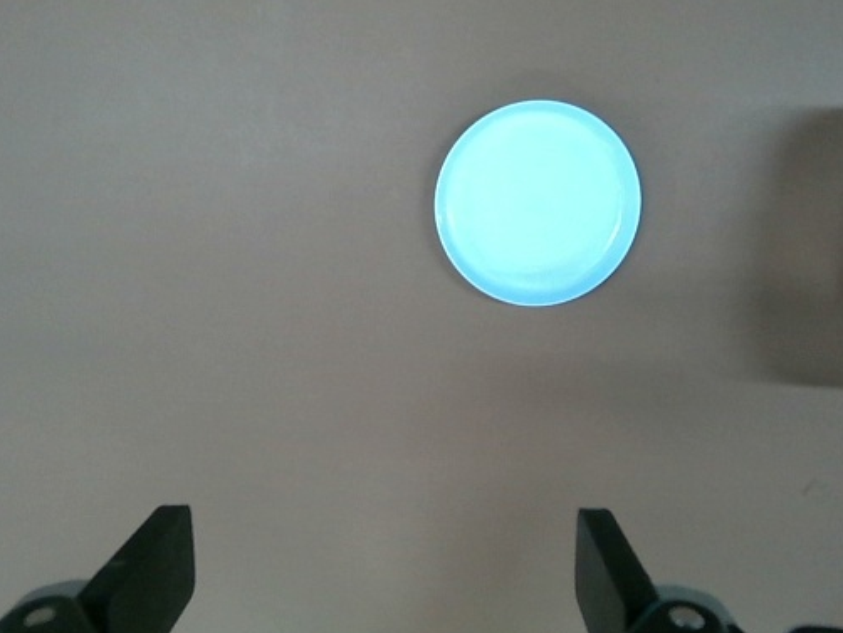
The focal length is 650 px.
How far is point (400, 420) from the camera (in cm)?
65.3
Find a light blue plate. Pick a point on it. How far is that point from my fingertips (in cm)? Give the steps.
Where the fingertips would meet: pixel (384, 545), depth ≈ 16.4 cm
Light blue plate: pixel (538, 192), depth ≈ 60.1 cm
Forward = object depth − fingertip depth = 60.1 − 16.4 = 43.7 cm
Right of the fingertips ≈ 11.5 cm
Down from the fingertips ≈ -16.1 cm
Total distance = √(forward² + right² + down²) = √(43.7² + 11.5² + (-16.1)²) = 48.0 cm
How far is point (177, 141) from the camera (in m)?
0.62
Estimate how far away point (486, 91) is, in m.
0.60
